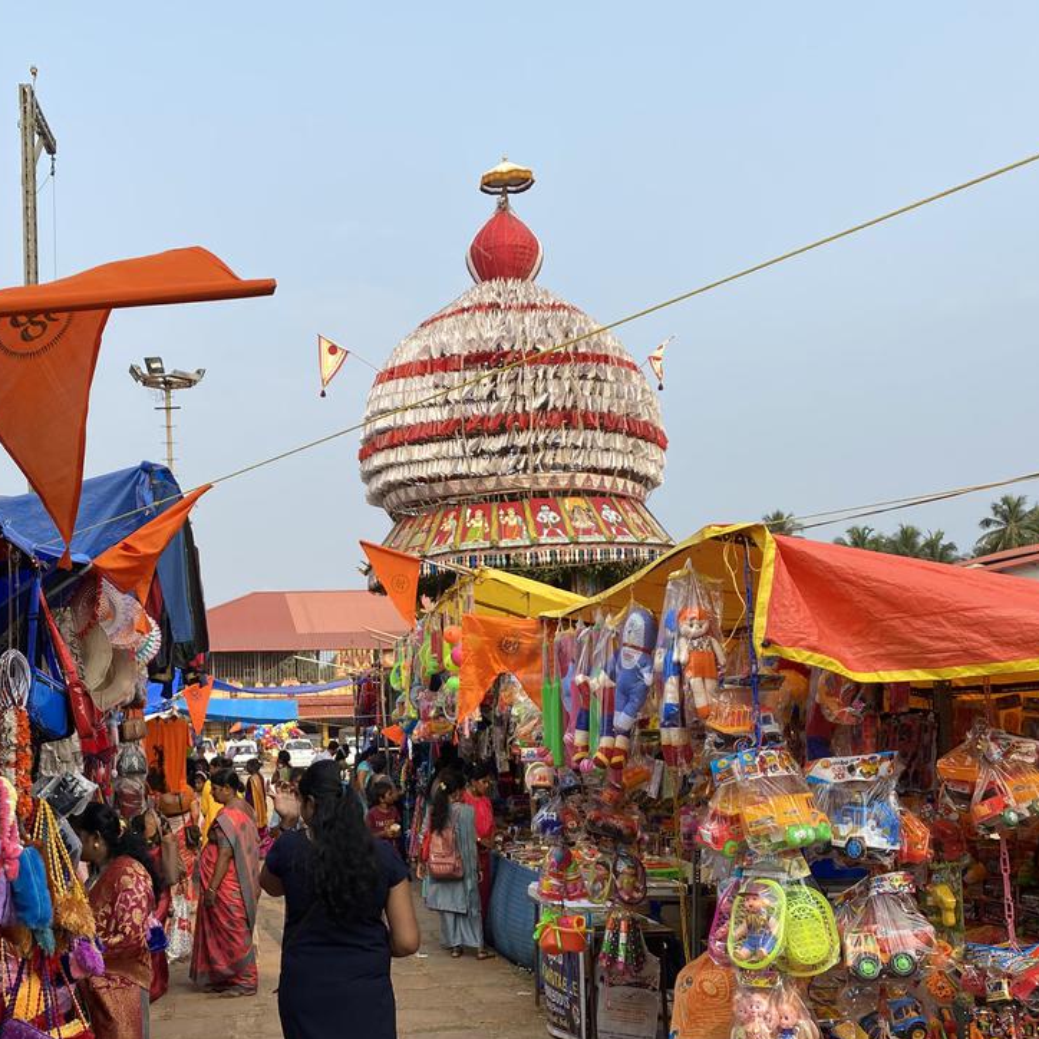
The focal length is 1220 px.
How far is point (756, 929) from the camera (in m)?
3.992
